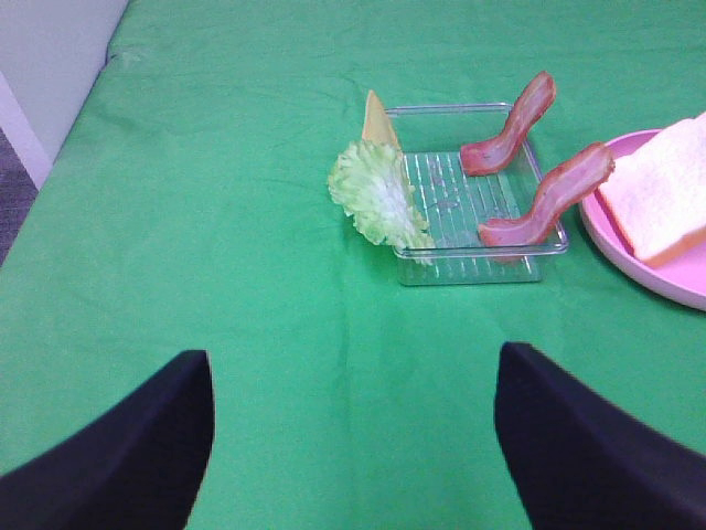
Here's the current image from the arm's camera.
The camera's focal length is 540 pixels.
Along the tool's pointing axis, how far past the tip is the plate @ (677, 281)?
about 30.1 centimeters
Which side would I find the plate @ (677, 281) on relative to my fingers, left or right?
right
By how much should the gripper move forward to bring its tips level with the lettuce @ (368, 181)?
about 32.8 centimeters
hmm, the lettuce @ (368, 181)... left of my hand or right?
right
